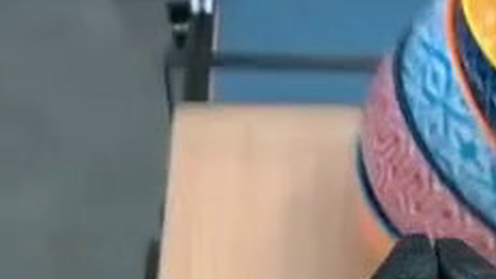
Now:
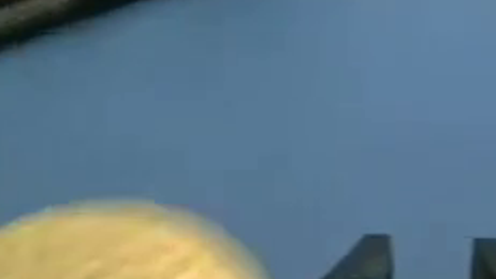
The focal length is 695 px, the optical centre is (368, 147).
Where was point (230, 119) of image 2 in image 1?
out of view
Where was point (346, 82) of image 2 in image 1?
out of view
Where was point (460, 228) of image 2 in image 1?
out of view
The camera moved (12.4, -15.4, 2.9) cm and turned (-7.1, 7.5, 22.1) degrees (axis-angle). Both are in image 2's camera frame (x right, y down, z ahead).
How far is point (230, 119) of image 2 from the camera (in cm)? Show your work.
In image 1: out of view, so can't triangulate
Estimated depth ≈ 63.9 cm
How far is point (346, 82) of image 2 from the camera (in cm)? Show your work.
In image 1: out of view, so can't triangulate
Estimated depth ≈ 66.4 cm
